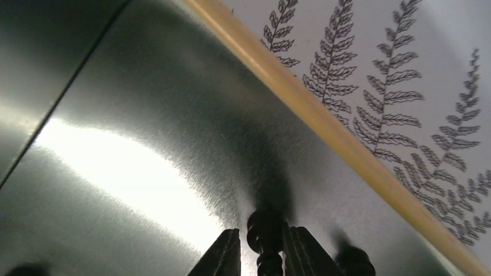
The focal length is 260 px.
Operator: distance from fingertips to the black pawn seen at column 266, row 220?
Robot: I'd put it at 0.008 m.
